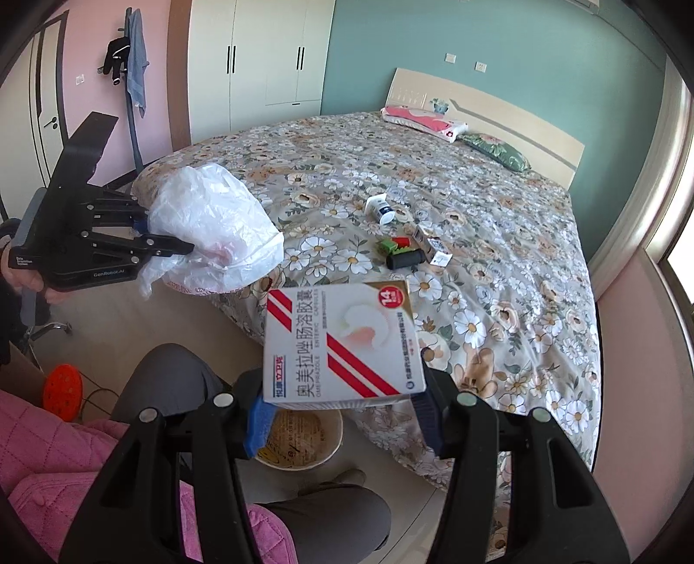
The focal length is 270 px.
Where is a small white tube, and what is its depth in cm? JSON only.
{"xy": [380, 208], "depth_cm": 65.9}
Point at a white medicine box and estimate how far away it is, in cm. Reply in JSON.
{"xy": [342, 342], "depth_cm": 8.8}
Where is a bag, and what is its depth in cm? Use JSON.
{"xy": [212, 230], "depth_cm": 19.6}
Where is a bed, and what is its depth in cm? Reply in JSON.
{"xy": [499, 278], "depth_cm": 58.3}
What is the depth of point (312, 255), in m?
0.545
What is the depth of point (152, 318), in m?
0.971
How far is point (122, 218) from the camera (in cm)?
17.7
